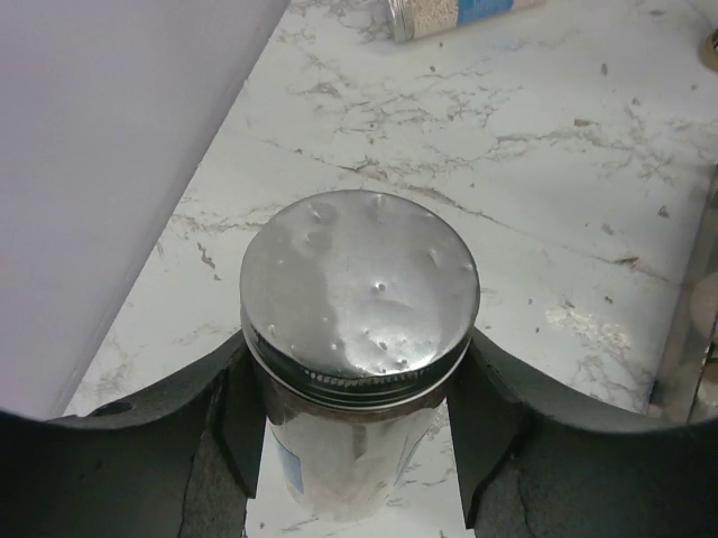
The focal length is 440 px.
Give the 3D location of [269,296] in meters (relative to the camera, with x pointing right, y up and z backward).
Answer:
(-0.021, -0.006, -0.099)

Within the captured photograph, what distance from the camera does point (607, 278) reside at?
1.131ft

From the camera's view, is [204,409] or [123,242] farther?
[123,242]

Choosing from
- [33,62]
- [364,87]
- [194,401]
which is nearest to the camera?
[194,401]

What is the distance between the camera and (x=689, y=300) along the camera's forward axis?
13.03 inches

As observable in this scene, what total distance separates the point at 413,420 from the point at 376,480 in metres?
0.043

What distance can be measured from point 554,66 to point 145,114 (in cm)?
36.1

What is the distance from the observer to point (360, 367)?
91 millimetres

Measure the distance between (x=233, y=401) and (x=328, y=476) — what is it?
0.177 ft

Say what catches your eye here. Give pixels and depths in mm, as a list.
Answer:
- bottle (359, 307): 99 mm

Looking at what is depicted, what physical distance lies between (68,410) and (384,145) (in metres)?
0.373

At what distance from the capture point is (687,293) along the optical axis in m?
0.333

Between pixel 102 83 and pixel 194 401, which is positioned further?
pixel 102 83

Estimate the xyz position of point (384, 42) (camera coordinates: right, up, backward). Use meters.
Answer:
(0.018, 0.225, -0.431)

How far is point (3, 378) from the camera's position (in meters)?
0.335

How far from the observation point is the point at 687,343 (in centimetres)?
32.3

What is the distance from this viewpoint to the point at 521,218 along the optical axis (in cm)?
36.7

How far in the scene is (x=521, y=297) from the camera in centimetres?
35.2
